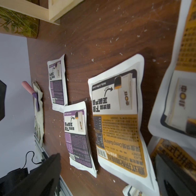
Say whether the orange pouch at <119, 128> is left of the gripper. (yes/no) no
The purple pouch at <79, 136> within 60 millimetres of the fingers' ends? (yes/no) no
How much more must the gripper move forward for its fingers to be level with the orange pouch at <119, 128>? approx. 0.029 metres
